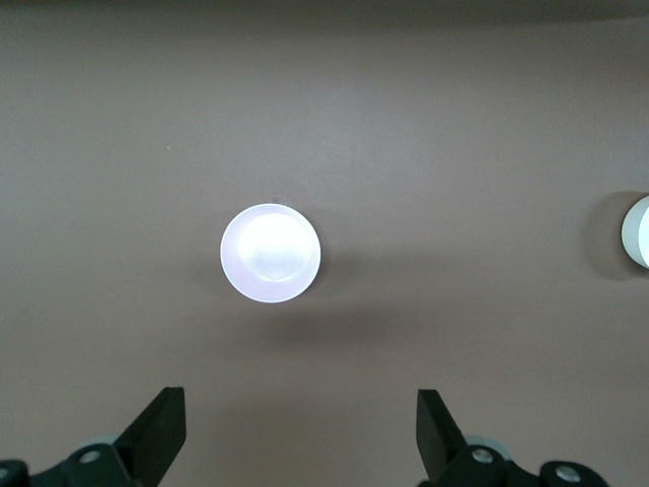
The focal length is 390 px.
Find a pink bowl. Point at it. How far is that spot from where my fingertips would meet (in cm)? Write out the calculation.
Where the fingertips would meet: pixel (303, 396), depth ~ 16.4 cm
Pink bowl: pixel (271, 254), depth ~ 51.1 cm
Forward = object depth - fingertip depth = 51.1 - 16.4 = 34.7 cm
Right of the fingertips ~ -6.3 cm
Down from the fingertips ~ -5.4 cm
Distance = sqrt(forward**2 + right**2 + down**2) = sqrt(34.7**2 + (-6.3)**2 + (-5.4)**2) = 35.7 cm
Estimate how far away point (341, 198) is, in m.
0.506
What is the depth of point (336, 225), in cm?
51.0
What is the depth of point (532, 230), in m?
0.512
